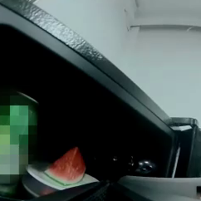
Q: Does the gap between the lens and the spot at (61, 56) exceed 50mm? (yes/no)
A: Yes
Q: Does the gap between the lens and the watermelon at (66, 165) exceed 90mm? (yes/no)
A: Yes
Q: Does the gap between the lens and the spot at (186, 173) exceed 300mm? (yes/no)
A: No
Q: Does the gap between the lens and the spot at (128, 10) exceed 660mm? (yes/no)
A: Yes
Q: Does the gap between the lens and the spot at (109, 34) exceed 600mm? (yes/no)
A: Yes
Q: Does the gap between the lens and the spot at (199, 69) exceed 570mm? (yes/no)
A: Yes
